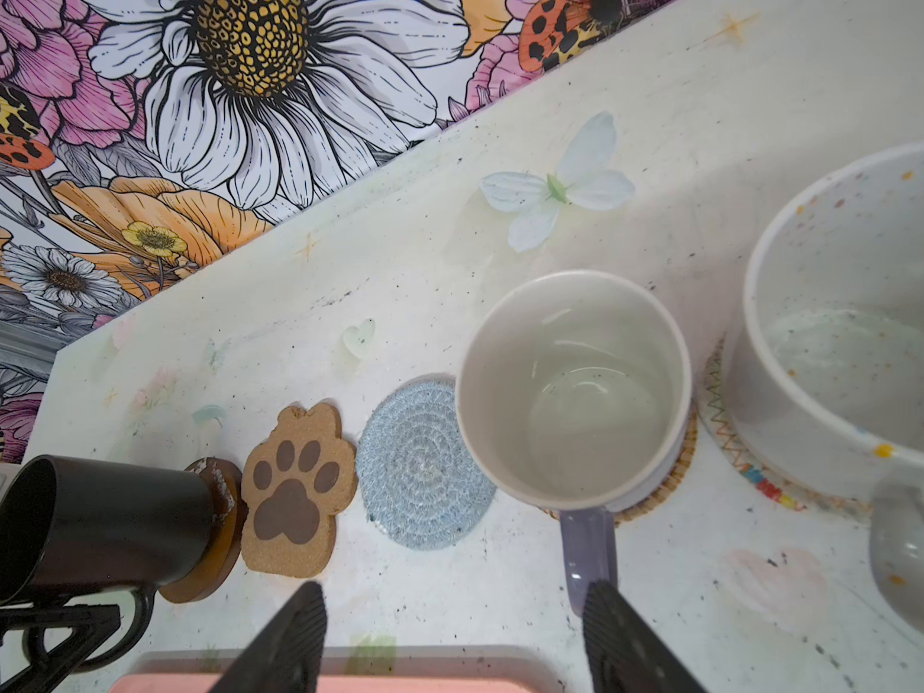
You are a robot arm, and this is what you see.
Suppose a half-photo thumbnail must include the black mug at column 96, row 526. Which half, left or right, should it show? left
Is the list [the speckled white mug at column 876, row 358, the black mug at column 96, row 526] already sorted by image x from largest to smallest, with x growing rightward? yes
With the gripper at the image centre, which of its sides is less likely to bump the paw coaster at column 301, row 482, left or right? right
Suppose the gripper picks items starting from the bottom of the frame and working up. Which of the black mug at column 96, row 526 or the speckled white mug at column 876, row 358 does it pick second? the speckled white mug
